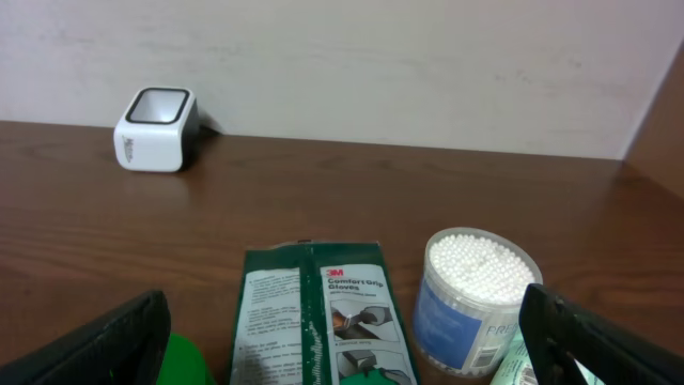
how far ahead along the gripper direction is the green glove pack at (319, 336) 118 mm
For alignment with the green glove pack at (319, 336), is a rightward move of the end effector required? No
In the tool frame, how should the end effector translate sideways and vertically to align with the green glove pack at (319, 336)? 16 mm left; 135 mm down
